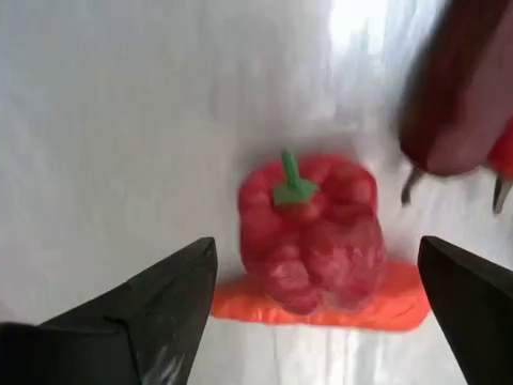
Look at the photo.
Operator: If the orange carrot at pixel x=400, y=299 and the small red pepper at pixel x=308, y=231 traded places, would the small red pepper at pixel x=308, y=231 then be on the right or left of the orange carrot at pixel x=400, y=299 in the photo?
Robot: Right
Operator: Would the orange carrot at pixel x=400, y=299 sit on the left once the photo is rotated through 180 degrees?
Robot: Yes
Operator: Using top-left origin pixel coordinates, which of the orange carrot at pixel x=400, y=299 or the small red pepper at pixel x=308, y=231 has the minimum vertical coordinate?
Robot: The small red pepper
